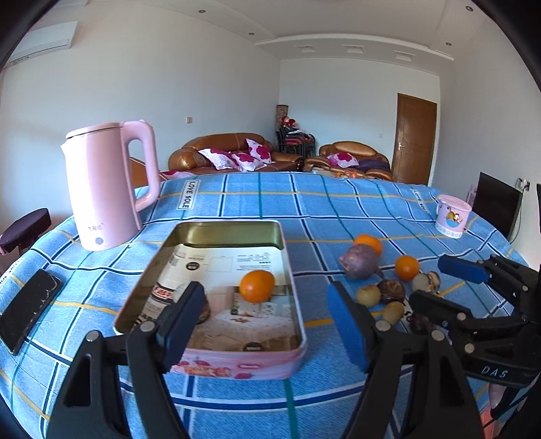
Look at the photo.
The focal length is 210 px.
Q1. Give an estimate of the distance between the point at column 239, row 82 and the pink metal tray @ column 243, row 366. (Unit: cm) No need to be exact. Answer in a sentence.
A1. Taking depth into account, the point at column 239, row 82 and the pink metal tray @ column 243, row 366 are 383 cm apart.

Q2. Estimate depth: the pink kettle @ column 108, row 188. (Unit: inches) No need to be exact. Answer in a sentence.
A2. From the viewpoint of this photo, the pink kettle @ column 108, row 188 is 10 in away.

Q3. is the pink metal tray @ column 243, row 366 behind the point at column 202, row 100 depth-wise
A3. no

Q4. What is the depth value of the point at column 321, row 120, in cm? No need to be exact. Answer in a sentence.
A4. The z-distance from the camera to the point at column 321, row 120 is 377 cm.

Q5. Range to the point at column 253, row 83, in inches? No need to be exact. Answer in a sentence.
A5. The distance from the camera to the point at column 253, row 83 is 124 in.

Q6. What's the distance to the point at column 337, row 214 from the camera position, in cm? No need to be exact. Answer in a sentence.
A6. The estimated depth of the point at column 337, row 214 from the camera is 40 cm.

